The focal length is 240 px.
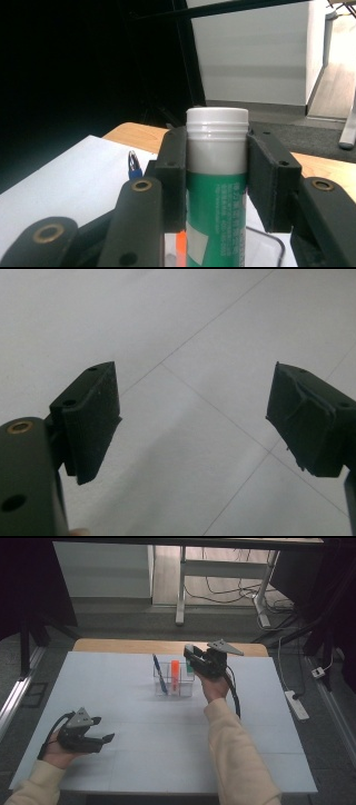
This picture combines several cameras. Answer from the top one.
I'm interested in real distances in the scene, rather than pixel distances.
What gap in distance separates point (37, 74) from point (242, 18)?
1184 mm

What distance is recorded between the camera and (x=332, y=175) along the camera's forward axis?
0.32 m

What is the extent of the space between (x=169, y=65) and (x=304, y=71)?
2.688ft

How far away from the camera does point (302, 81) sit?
1.44m

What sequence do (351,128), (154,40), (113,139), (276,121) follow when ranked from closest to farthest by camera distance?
(113,139), (154,40), (351,128), (276,121)

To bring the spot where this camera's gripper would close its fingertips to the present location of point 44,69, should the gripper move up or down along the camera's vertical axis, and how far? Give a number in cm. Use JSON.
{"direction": "up", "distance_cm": 21.8}

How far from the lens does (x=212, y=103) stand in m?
1.96

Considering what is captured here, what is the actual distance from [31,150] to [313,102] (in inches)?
65.48

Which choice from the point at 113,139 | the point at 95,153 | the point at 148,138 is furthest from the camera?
the point at 113,139

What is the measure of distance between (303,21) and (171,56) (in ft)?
2.48

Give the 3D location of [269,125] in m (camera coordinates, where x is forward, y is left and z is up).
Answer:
(1.567, -0.611, 0.056)

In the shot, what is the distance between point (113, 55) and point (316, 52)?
1383 mm

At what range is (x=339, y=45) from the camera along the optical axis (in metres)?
2.47

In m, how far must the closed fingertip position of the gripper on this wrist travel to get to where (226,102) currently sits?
1.81

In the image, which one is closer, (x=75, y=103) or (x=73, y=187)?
(x=73, y=187)

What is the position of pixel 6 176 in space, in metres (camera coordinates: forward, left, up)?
(0.748, 0.506, -0.127)

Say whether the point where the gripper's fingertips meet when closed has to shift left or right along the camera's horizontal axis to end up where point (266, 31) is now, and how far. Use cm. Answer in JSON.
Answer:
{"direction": "right", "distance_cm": 51.4}

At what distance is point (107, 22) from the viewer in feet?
3.41

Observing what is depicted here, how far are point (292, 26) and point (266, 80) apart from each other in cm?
36.6

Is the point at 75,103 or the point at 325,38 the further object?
the point at 325,38

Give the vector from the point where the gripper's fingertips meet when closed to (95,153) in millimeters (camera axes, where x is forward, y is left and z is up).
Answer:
(376, 179, -34)

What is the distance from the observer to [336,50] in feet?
7.77

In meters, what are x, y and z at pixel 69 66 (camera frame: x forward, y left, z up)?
(0.907, 0.393, 0.245)

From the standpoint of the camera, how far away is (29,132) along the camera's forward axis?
797mm

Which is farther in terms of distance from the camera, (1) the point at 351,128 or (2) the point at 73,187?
(1) the point at 351,128

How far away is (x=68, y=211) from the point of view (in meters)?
0.36

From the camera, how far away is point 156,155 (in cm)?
43.3
